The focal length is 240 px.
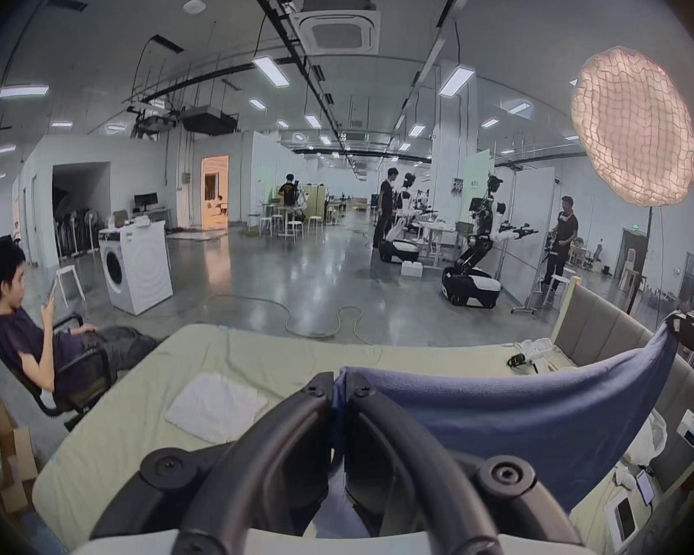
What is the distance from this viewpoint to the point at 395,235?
13.082 feet

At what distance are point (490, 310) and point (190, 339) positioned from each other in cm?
286.2

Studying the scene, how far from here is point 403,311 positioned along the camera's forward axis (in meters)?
2.358

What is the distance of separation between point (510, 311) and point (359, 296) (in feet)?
6.187

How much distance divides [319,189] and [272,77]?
129.48 inches

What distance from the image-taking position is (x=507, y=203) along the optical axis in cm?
291.9

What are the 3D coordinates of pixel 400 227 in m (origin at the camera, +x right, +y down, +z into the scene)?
(0.921, -0.855, 3.917)

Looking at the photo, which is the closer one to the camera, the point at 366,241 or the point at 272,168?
the point at 366,241

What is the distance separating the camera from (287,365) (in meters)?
0.830

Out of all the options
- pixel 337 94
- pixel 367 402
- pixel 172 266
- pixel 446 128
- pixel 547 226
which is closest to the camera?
pixel 367 402

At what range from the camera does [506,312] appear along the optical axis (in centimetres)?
239.5

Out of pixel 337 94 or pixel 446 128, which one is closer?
pixel 446 128

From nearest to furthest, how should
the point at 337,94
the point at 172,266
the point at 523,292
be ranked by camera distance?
the point at 523,292, the point at 172,266, the point at 337,94

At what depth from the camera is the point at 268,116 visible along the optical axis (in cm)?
577.6

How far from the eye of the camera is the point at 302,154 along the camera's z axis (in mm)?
6238

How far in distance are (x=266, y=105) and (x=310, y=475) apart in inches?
309.24

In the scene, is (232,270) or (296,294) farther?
(232,270)

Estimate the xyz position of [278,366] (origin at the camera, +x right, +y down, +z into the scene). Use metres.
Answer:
(-0.254, 0.335, 0.817)

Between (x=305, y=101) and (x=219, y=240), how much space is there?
15.259 ft

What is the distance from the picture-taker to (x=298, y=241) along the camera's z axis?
504.0 centimetres

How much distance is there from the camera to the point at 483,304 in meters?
2.462

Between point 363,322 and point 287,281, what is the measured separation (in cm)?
128.2

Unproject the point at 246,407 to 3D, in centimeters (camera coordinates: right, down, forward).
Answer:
(-29.9, 39.1, 59.2)
